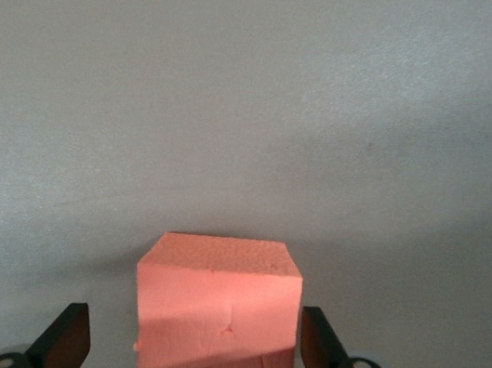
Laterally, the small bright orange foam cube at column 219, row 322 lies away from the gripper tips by 0.011 meters to the right.
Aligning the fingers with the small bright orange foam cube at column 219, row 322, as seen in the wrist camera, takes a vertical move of 0.018 meters up.
